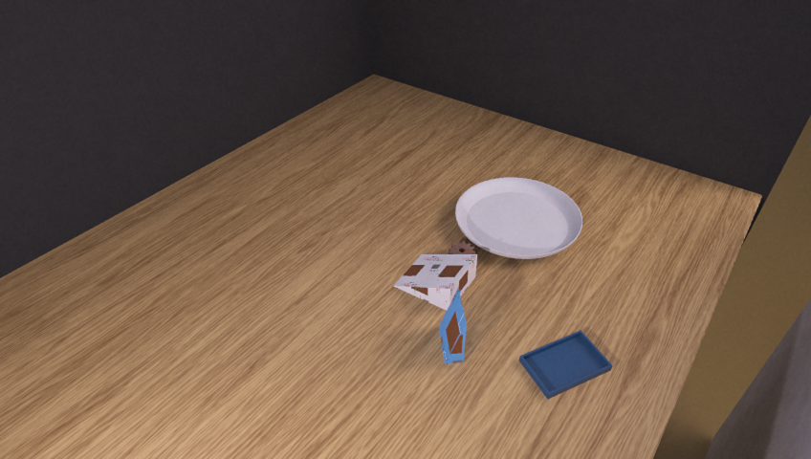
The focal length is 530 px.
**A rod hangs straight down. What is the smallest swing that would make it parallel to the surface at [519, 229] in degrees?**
90

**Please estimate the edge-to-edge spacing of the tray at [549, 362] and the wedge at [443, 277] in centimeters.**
14.7

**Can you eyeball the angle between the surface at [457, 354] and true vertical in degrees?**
0

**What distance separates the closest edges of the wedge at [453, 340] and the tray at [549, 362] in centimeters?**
8.9

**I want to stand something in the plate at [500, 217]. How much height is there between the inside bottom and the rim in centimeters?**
2.3

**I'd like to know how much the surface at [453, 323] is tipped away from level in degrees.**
73

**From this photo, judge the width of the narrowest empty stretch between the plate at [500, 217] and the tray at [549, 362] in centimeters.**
16.7

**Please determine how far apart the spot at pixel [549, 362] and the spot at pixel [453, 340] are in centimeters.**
15.8

